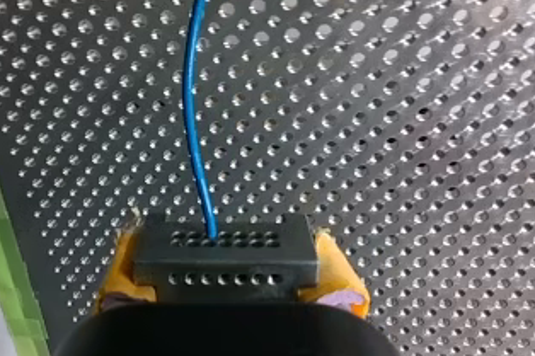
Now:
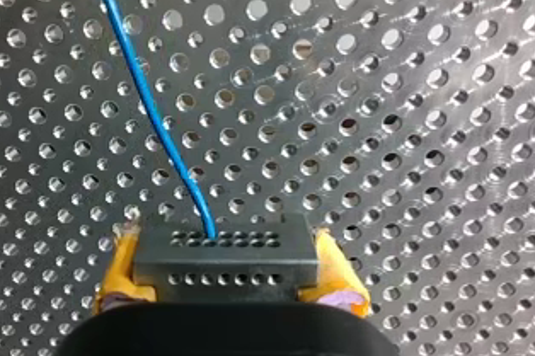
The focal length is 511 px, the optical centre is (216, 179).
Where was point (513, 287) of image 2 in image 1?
[509, 281]
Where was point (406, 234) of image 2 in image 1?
[425, 240]
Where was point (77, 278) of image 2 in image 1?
hidden
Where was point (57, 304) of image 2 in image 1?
hidden
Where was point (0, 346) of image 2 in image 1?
hidden
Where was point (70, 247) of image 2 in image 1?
hidden
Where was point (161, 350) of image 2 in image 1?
on the gripper
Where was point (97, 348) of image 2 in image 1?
on the gripper
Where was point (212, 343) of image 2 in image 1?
on the gripper
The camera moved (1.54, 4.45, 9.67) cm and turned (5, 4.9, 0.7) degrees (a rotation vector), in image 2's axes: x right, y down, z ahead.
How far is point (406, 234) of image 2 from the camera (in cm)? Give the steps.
In image 1: (425, 240)
Lens distortion: small
Corrected for the turn = (425, 240) rotated by (-5, -4.9, -0.7) degrees = (379, 281)
Disparity in y = 281 − 234 = 47 px
Pixels from centre = 281 − 179 = 102 px
Depth = (focal length × move down − pixels from centre × move ahead) ÷ disparity = (511 × 4.45 − 102 × 9.67) ÷ 47 = (2273.95 − 986.34) ÷ 47 = 1287.61 ÷ 47 = 27.4 cm
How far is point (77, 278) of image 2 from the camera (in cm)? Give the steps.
In image 1: hidden, so can't triangulate
Depth by eye ≈ 31.4 cm
